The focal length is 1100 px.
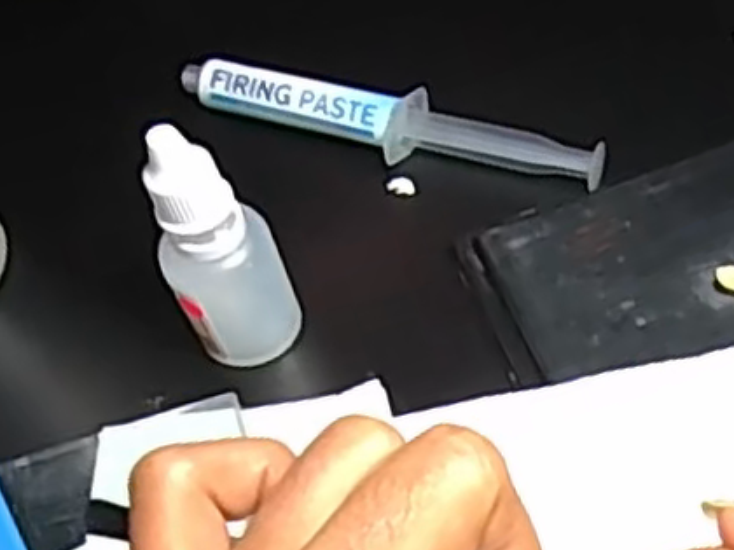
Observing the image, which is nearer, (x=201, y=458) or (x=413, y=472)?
(x=413, y=472)

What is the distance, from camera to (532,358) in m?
0.308

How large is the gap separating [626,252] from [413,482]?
0.163 meters

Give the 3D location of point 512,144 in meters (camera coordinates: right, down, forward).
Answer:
(0.047, -0.042, 0.356)

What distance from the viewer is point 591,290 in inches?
12.35

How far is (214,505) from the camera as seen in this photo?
20.8 centimetres

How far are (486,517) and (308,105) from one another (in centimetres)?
22.1

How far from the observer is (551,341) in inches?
12.04

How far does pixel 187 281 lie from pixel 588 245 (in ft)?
0.378

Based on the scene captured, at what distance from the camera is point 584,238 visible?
12.86 inches

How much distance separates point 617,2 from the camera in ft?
1.754

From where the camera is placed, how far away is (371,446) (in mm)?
195

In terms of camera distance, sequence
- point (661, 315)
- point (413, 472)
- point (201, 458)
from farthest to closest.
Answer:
point (661, 315) → point (201, 458) → point (413, 472)

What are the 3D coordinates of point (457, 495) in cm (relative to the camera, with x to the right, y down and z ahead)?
(1.5, 3.6, 17.9)

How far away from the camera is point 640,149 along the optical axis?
555mm

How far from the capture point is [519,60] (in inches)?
21.73

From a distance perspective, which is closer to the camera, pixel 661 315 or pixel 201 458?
pixel 201 458

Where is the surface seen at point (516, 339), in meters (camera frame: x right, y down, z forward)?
(0.043, 0.019, 0.313)

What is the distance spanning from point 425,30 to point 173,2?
0.120 metres

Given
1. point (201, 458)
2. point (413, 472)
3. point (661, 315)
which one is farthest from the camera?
point (661, 315)

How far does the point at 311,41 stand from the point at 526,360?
0.274 metres

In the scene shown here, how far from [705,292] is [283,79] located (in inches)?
6.33
